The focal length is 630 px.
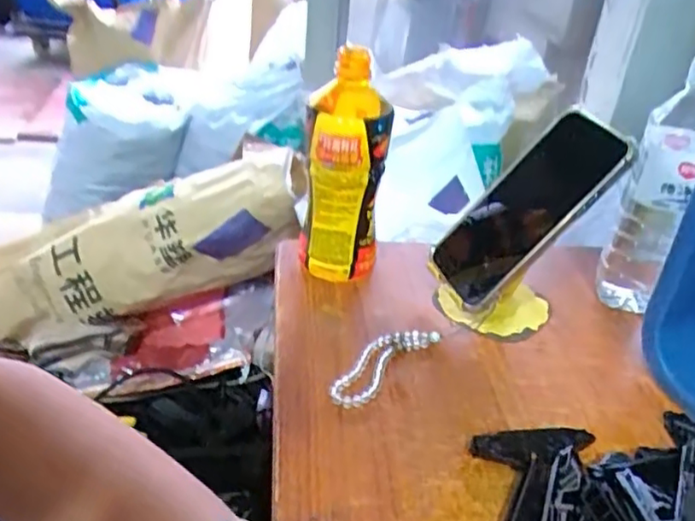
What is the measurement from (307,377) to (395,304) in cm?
12.0

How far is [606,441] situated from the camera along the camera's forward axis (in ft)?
1.383

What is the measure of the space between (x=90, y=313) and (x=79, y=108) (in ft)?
2.109

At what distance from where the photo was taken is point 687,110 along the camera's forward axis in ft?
1.636

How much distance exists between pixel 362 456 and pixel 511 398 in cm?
12.4

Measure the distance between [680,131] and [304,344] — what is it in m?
0.361

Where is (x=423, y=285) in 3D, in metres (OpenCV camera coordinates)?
(0.066, 0.022, 0.540)

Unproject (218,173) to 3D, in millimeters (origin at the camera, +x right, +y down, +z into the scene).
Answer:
(-173, -116, 835)

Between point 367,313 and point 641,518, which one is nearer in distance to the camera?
point 641,518

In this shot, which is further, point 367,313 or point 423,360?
point 367,313

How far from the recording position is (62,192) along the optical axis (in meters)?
1.374

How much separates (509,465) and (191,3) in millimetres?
1385

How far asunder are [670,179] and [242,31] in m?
2.176

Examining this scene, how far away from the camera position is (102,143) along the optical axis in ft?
4.360

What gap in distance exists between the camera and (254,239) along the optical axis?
2.493 feet

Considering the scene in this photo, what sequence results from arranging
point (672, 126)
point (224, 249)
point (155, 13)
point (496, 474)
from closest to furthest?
point (496, 474) < point (672, 126) < point (224, 249) < point (155, 13)

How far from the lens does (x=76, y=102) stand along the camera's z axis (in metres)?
1.311

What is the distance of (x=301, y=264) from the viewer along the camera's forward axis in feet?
1.839

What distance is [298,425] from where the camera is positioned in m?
0.411

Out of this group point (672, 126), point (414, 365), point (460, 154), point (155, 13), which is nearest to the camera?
point (414, 365)

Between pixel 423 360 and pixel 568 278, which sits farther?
pixel 568 278

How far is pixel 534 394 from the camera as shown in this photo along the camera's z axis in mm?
451

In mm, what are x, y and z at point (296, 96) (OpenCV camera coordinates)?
(-102, -330, 1260)
